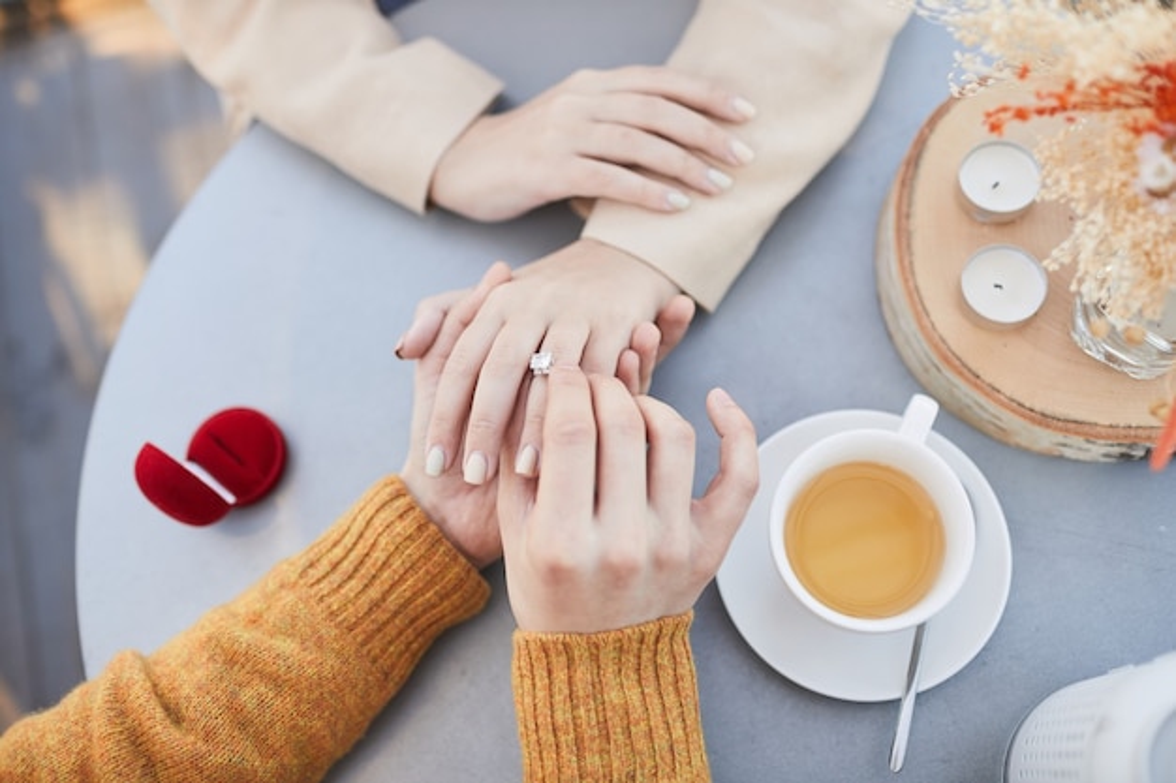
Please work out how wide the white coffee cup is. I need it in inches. 3.8 inches
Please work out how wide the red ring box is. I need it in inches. 1.8 inches
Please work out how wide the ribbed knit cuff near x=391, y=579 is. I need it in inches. 3.1 inches
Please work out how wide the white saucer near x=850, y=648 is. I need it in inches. 5.5 inches
